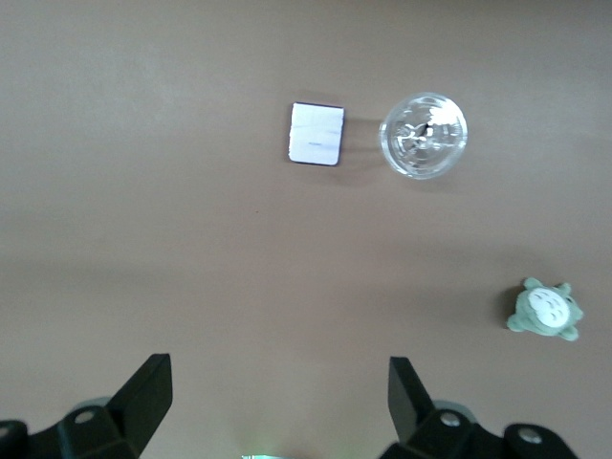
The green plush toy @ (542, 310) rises 0.077m from the table.
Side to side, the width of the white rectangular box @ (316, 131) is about 0.078m.
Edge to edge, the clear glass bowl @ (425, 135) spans 0.101m.
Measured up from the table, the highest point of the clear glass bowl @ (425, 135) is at 0.141m.
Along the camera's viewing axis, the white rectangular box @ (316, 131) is 0.555m out.
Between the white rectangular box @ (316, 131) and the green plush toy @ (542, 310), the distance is 0.438m.
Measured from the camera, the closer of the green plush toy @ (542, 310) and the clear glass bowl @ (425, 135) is the clear glass bowl.
